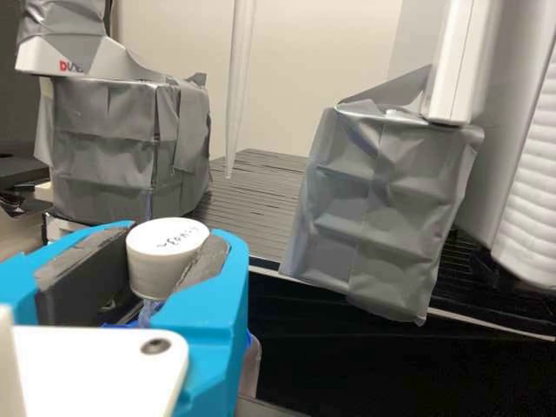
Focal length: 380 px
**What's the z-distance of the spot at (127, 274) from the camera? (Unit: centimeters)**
Roughly 11.8 cm.

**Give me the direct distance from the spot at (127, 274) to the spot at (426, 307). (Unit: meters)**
Roughly 0.184 m.

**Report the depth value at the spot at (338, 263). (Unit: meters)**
Roughly 0.242 m.

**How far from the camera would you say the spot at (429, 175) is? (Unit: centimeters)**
Roughly 20.8 cm.

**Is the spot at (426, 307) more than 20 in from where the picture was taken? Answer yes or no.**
No.

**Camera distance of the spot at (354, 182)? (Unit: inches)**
Roughly 8.7 in.

